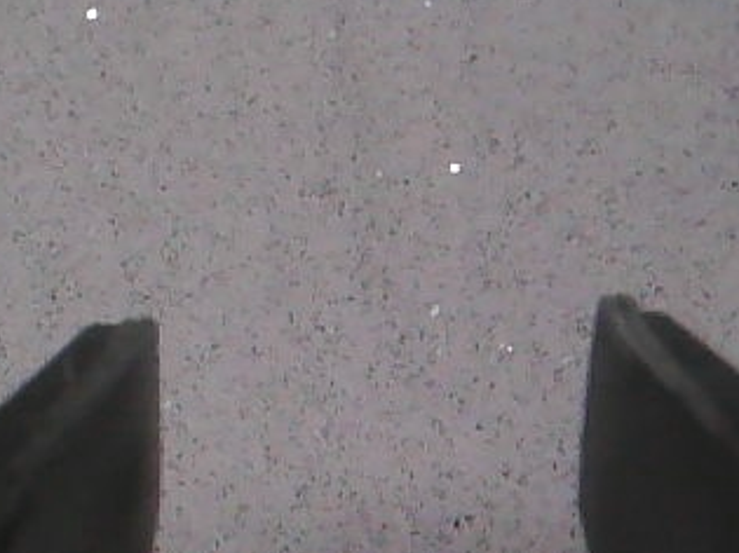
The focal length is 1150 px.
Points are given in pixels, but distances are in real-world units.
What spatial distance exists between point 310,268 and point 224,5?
0.576 feet

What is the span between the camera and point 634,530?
108 mm

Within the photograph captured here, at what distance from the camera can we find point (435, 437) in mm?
466

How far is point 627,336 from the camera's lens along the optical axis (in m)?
0.11

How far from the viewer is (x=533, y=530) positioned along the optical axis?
0.44 meters

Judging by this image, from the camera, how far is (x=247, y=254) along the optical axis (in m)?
0.52

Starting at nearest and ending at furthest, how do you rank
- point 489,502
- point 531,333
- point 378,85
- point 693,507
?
point 693,507 < point 489,502 < point 531,333 < point 378,85

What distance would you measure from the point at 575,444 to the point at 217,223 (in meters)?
0.19

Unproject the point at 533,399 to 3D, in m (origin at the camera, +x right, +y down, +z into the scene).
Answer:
(0.065, 0.048, 0.466)

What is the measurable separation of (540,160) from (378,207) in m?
0.08

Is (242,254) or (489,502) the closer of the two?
(489,502)

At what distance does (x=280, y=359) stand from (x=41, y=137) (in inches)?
7.39

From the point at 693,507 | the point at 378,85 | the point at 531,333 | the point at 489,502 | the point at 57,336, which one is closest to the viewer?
the point at 693,507

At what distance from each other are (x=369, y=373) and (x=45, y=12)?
29.5cm

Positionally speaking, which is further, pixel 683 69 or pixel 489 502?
pixel 683 69

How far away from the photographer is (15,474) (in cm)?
8.5

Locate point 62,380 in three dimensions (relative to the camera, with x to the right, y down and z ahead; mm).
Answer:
(-26, 9, 100)

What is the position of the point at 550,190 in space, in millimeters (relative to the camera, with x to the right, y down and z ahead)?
(80, -38, 511)

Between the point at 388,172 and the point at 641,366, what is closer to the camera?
the point at 641,366

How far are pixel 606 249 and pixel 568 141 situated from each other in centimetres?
5.9

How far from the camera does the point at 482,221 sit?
0.51 meters

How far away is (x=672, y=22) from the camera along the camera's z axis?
54.4cm

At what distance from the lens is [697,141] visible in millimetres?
509
